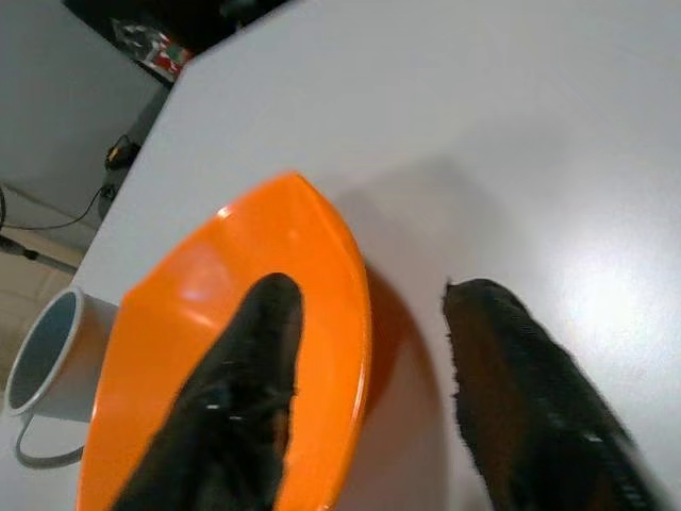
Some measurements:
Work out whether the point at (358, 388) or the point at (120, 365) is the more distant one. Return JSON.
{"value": "point at (120, 365)"}

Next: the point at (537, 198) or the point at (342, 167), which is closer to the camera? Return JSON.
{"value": "point at (537, 198)"}

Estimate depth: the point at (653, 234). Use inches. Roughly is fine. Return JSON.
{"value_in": 6}

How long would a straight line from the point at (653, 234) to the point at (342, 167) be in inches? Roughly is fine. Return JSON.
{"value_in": 7}

